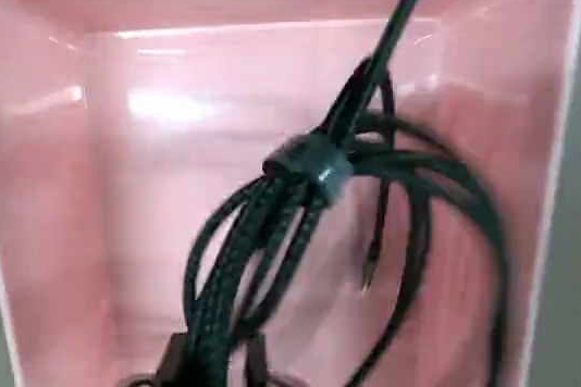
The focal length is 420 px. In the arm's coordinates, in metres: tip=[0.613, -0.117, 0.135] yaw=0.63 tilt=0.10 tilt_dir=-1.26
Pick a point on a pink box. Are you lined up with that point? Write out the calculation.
Pink box: pixel (130, 87)
Where the gripper would land: (220, 355)
Error right in the image ≈ -0.062 m
Error up in the image ≈ 0.105 m
Image right, in the arm's axes = (cos(yaw), sin(yaw)) = (cos(0.63), sin(0.63)) = (0.808, 0.589)
Image up, in the arm's axes = (-sin(yaw), cos(yaw)) = (-0.589, 0.808)
Move = error right × image right + error up × image up = -0.062 × (0.808, 0.589) + 0.105 × (-0.589, 0.808) = (-0.112, 0.048) m
Goal = tip + move = (0.613, -0.117) + (-0.112, 0.048) = (0.501, -0.069) m
Length of the move = √((-0.112)² + 0.048²) = 0.122 m
Lined up (within 0.02 m)? 0.122 ≥ 0.02, so no
